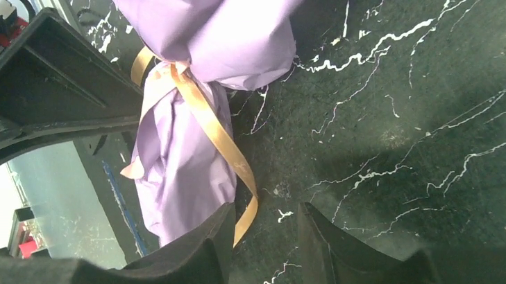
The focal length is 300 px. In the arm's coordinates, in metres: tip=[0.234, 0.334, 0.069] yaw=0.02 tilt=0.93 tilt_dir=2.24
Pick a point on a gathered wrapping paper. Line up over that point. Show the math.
Gathered wrapping paper: pixel (221, 41)
Where the gripper would land: (318, 187)
Offset right in the image ≈ -0.014 m
Offset up in the image ≈ 0.078 m
Image right, in the arm's axes = (cos(yaw), sin(yaw)) = (cos(0.02), sin(0.02)) = (1.000, 0.020)
Image up, in the arm's axes = (-sin(yaw), cos(yaw)) = (-0.020, 1.000)
Move = offset right × image right + offset up × image up = -0.014 × (1.000, 0.020) + 0.078 × (-0.020, 1.000) = (-0.016, 0.078) m
Goal = tip + move = (0.234, 0.334) + (-0.016, 0.078) = (0.218, 0.412) m
Length of the move = √((-0.016)² + 0.078²) = 0.080 m
Lined up before moving (within 0.02 m)? 0.080 ≥ 0.02, so no
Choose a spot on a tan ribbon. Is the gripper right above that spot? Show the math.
Tan ribbon: pixel (190, 91)
Where the gripper would land: (318, 187)
Offset right in the image ≈ -0.045 m
Offset up in the image ≈ 0.058 m
Image right, in the arm's axes = (cos(yaw), sin(yaw)) = (cos(0.02), sin(0.02)) = (1.000, 0.020)
Image up, in the arm's axes = (-sin(yaw), cos(yaw)) = (-0.020, 1.000)
Move = offset right × image right + offset up × image up = -0.045 × (1.000, 0.020) + 0.058 × (-0.020, 1.000) = (-0.046, 0.057) m
Goal = tip + move = (0.234, 0.334) + (-0.046, 0.057) = (0.188, 0.391) m
Length of the move = √((-0.046)² + 0.057²) = 0.073 m
Lined up (within 0.02 m)? 0.073 ≥ 0.02, so no
